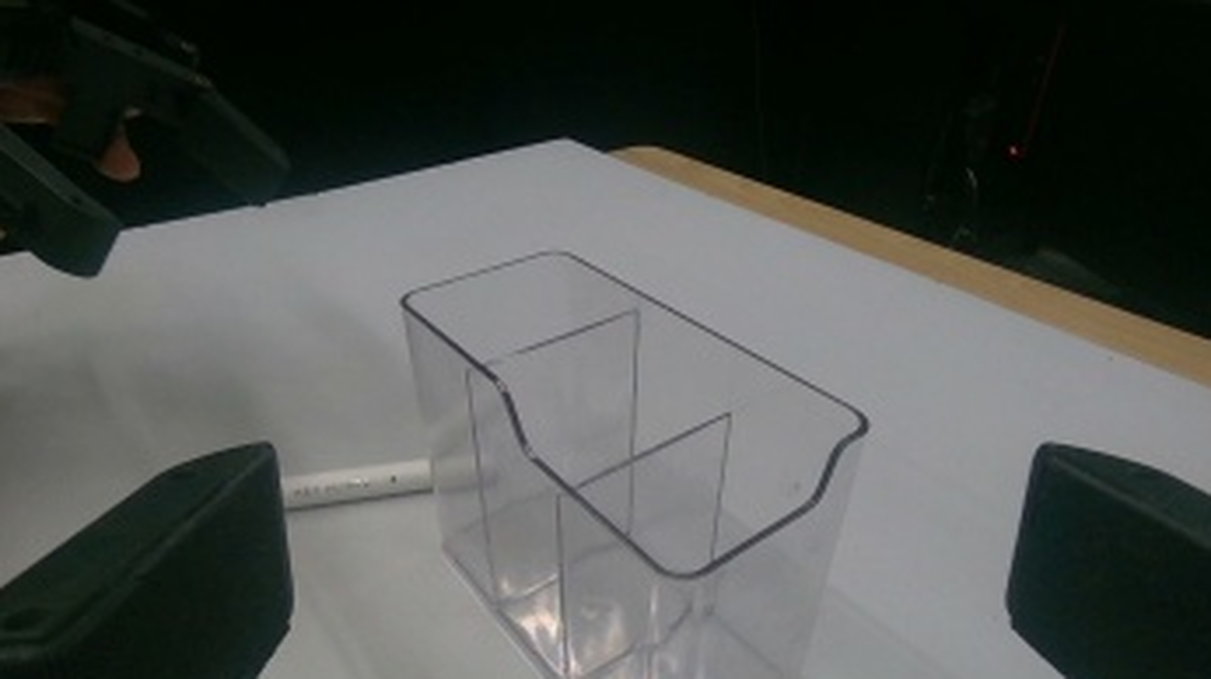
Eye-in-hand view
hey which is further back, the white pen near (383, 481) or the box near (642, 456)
white pen
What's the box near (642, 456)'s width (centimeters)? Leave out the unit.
15.0
